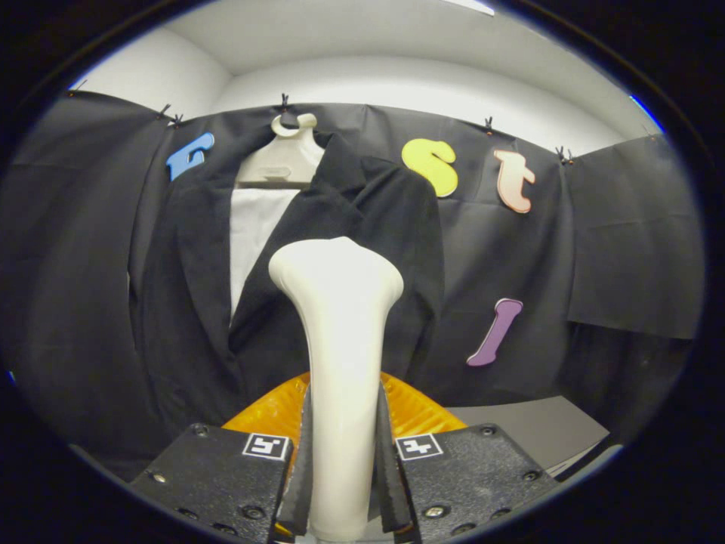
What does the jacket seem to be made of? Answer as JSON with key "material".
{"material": "fabric"}
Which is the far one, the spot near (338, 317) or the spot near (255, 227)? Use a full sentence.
Between the spot near (255, 227) and the spot near (338, 317), the one that lies farther from the camera is the spot near (255, 227).
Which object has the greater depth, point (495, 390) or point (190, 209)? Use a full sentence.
When point (495, 390) and point (190, 209) are compared by camera distance, the farther is point (495, 390).
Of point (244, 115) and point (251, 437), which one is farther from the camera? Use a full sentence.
Out of point (251, 437) and point (244, 115), the one further from the camera is point (244, 115).
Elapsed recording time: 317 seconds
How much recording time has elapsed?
317 seconds
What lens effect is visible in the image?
Fisheye distortion with dark corners
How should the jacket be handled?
Gently, without creasing the fabric
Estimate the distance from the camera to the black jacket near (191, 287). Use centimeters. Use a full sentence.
The z-distance from the camera to the black jacket near (191, 287) is 21.9 centimetres.
